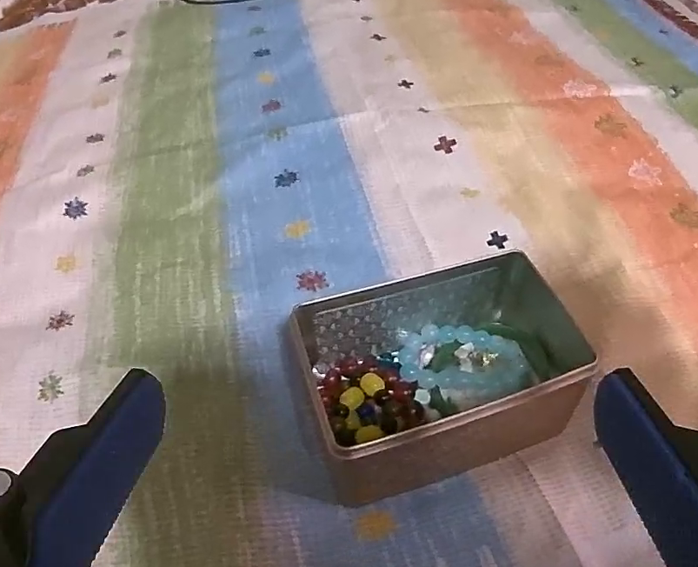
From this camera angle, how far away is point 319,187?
0.432m

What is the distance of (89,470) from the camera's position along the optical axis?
81mm

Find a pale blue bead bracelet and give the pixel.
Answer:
(470, 363)

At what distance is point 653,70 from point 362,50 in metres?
0.379

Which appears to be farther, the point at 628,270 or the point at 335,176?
the point at 335,176

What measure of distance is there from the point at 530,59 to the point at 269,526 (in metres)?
0.558

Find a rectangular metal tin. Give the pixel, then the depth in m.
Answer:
(553, 401), 0.249 m

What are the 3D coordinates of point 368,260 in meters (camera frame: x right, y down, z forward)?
(0.014, -0.017, 0.385)

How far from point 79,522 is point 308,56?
1.896ft

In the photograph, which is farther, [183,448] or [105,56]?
[105,56]

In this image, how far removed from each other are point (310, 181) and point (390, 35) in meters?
0.282

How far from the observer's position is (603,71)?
21.88 inches

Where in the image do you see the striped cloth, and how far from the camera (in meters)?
[282, 140], 0.473 meters

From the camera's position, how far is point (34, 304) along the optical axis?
354mm

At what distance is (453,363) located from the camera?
1.048ft

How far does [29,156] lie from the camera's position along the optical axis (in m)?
0.469

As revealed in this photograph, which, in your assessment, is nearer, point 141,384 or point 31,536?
point 31,536

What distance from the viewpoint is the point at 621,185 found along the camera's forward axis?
431 millimetres

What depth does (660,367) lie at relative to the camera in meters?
0.308

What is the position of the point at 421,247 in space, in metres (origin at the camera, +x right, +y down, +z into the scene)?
(0.053, -0.026, 0.391)
